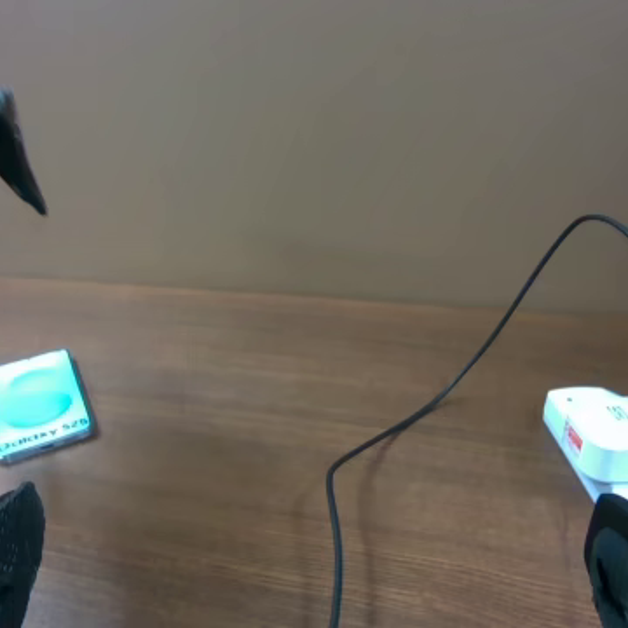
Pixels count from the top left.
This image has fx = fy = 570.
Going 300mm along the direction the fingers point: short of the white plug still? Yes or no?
No
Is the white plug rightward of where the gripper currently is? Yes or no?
Yes
